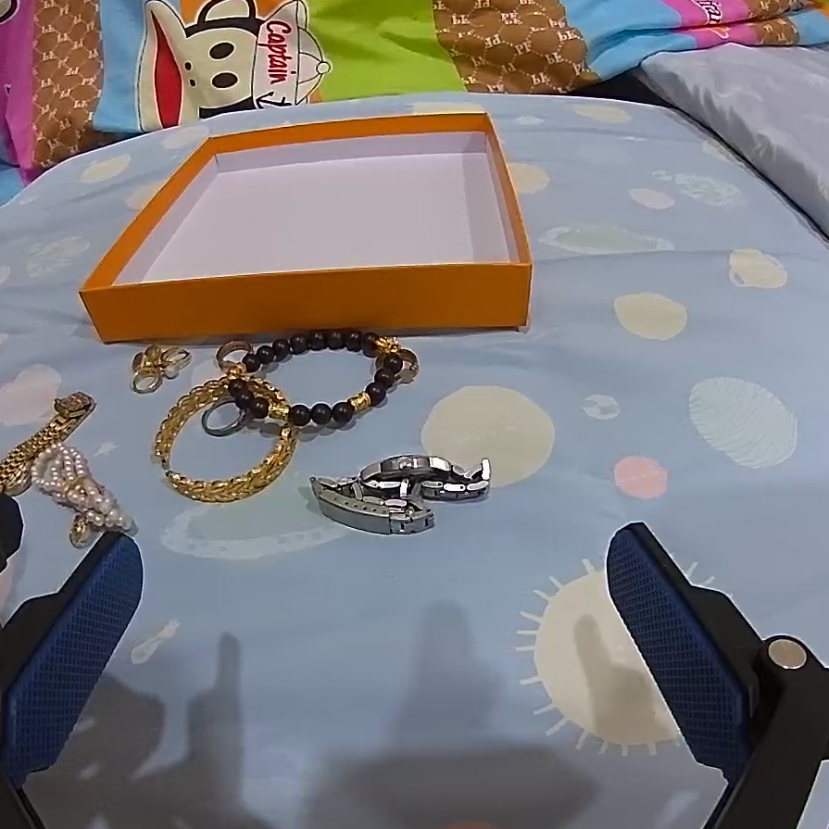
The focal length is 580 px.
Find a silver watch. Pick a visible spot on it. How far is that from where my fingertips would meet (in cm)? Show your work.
Where the fingertips would meet: pixel (382, 535), depth ~ 12.9 cm
Silver watch: pixel (396, 484), depth ~ 18.5 cm
Ahead = object depth - fingertip depth = 18.5 - 12.9 = 5.6 cm
Right of the fingertips ~ 0.5 cm
Down from the fingertips ~ -0.1 cm
Total distance = sqrt(ahead**2 + right**2 + down**2) = sqrt(5.6**2 + 0.5**2 + (-0.1)**2) = 5.6 cm
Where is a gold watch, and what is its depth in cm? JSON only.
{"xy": [36, 449], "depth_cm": 22.4}
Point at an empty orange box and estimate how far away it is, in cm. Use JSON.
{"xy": [310, 306], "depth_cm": 24.8}
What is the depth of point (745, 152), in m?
0.35
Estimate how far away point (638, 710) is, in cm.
12.9
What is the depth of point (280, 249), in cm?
31.4
